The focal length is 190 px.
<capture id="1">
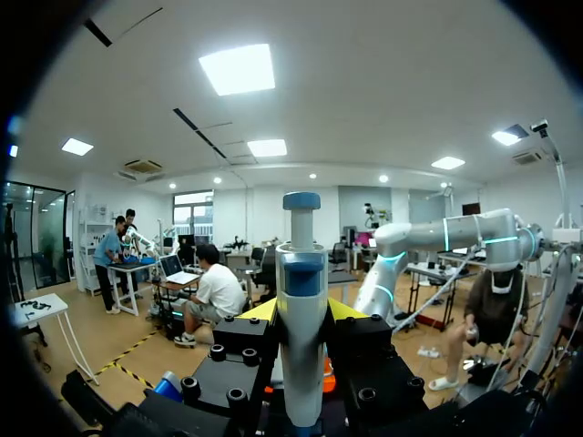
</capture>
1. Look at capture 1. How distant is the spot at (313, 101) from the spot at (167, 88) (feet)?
5.2
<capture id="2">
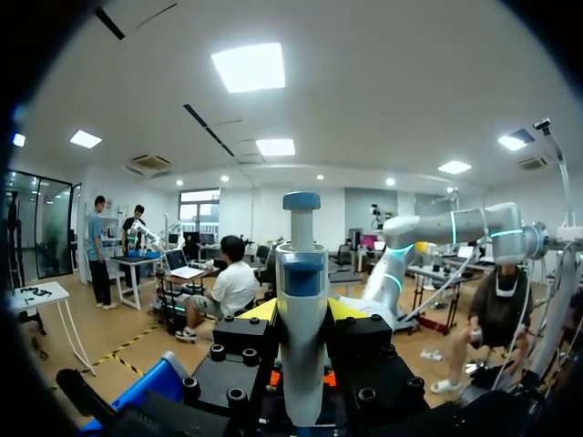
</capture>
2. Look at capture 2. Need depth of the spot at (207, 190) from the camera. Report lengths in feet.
17.6
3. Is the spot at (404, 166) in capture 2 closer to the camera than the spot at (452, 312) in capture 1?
no
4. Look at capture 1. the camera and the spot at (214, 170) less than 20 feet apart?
yes
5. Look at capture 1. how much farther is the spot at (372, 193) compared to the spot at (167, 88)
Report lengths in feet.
14.0
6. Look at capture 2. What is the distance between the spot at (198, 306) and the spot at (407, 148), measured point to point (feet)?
12.3
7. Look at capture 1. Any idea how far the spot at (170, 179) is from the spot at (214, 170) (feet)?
3.8
